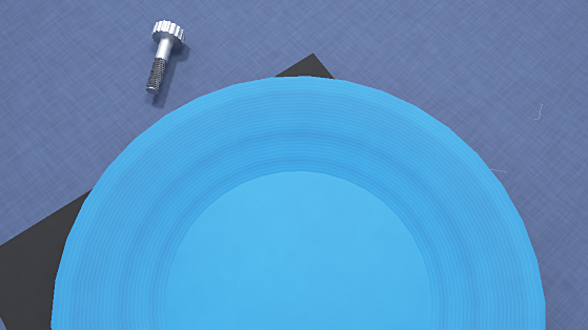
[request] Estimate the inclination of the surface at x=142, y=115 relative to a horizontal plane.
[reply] Approximately 0°.
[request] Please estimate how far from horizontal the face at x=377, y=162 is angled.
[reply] Approximately 18°.
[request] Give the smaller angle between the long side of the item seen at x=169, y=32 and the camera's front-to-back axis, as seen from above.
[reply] Approximately 11°.
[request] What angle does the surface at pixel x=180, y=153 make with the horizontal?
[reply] Approximately 19°.
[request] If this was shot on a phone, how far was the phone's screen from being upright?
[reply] Approximately 68°.
